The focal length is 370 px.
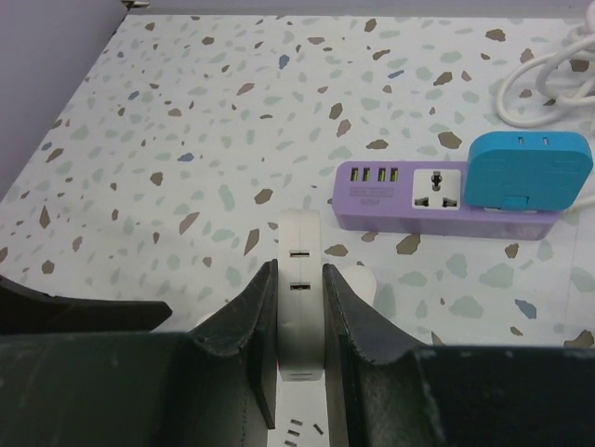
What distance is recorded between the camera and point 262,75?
0.410m

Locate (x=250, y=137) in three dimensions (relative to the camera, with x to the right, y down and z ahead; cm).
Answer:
(-5.6, -9.5, 37.9)

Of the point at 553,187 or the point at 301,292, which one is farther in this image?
the point at 553,187

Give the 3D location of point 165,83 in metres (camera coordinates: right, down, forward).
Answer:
(-0.174, -0.181, 0.452)

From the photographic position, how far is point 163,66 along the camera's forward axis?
466 mm

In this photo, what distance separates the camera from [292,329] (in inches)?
4.78

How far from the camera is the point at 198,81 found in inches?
17.16

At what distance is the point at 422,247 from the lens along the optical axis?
0.287m

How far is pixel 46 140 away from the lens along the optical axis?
0.471m

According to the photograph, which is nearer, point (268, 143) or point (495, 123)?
point (495, 123)

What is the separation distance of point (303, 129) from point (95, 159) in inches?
10.08

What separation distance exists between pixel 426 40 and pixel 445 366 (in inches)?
16.03

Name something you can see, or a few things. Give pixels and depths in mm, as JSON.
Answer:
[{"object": "white plug", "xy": [299, 244], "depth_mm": 139}]

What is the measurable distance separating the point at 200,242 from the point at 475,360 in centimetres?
33.0

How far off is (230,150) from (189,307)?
0.163m

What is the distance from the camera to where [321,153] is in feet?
1.139

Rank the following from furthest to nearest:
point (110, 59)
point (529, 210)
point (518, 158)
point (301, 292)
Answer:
point (110, 59) → point (529, 210) → point (518, 158) → point (301, 292)

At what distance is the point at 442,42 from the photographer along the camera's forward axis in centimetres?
36.2
